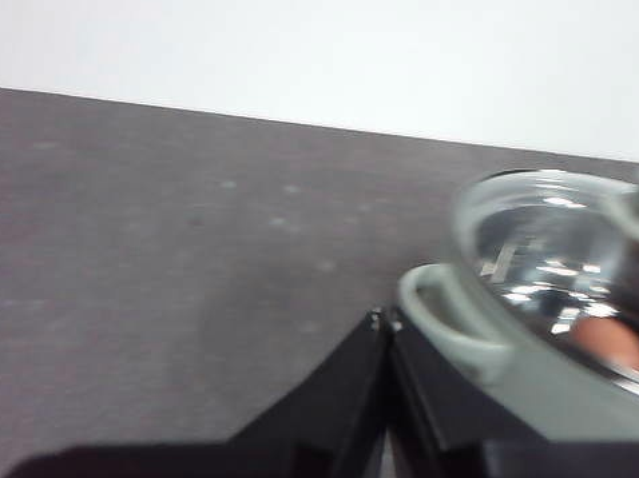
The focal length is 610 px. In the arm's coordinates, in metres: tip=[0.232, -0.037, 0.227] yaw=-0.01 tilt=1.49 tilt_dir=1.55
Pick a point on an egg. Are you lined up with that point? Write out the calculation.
Egg: pixel (612, 345)
Spot straight below the gripper: below the image
Offset right in the image: about 0.171 m
Offset up in the image: about 0.197 m
Image right, in the arm's axes = (cos(yaw), sin(yaw)) = (cos(-0.01), sin(-0.01)) = (1.000, -0.010)
Image up, in the arm's axes = (-sin(yaw), cos(yaw)) = (0.010, 1.000)
Move = offset right * image right + offset up * image up = 0.171 * (1.000, -0.010) + 0.197 * (0.010, 1.000) = (0.173, 0.195) m
New position = tip + move = (0.232, -0.037) + (0.173, 0.195) = (0.405, 0.158) m
Length of the move = sqrt(0.173^2 + 0.195^2) = 0.261 m
Lined up (within 0.02 m)? 0.261 >= 0.02, so no
